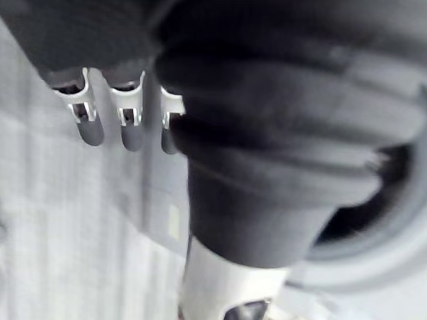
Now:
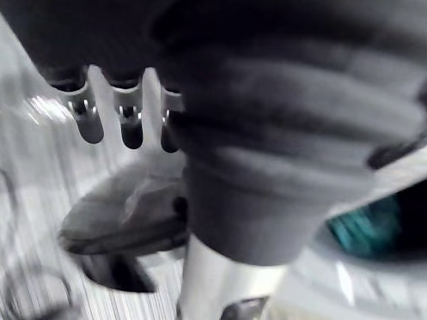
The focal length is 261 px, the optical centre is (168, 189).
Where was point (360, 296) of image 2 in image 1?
hidden
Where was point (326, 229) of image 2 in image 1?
hidden
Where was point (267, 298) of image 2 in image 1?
on the gripper
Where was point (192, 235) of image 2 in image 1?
on the gripper
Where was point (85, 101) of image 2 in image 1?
on the gripper
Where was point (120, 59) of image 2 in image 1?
on the gripper
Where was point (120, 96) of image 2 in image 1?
on the gripper
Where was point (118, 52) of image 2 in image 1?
on the gripper
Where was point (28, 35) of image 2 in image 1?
on the gripper
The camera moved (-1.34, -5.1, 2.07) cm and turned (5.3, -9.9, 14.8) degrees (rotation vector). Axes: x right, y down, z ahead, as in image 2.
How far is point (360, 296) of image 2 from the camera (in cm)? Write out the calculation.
Match in image 1: hidden, so can't triangulate
Depth ≈ 42.9 cm
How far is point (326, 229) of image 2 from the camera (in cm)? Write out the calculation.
Match in image 1: hidden, so can't triangulate
Depth ≈ 47.4 cm
